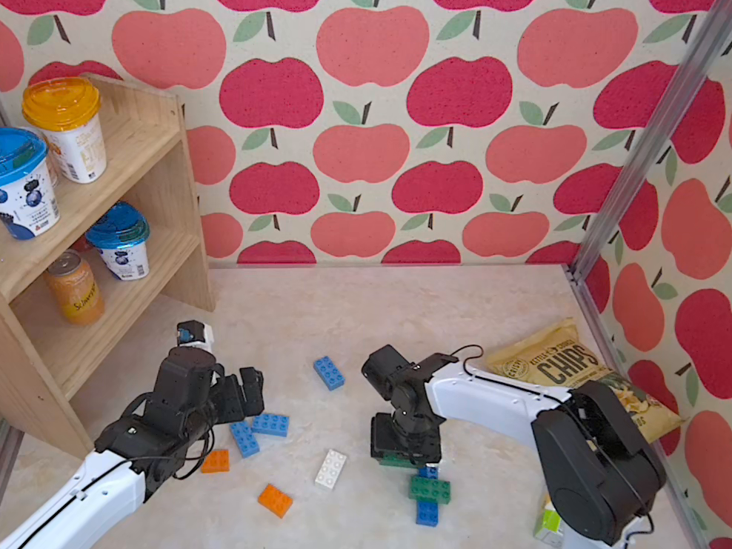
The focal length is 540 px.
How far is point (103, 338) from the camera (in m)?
0.844
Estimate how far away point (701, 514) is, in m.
0.907
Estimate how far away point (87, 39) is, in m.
0.896
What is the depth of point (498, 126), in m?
1.020
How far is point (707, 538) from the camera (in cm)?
89.8
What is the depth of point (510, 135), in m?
1.032
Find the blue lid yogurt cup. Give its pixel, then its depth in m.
(15, 175), 0.597 m
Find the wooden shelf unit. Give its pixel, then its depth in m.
(51, 324), 0.858 m
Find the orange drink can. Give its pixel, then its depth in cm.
(76, 290), 79.9 cm
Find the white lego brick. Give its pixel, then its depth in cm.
(329, 475), 90.4 cm
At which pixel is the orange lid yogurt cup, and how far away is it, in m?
(65, 107), 0.663 m
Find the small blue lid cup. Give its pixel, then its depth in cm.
(120, 234), 84.9 cm
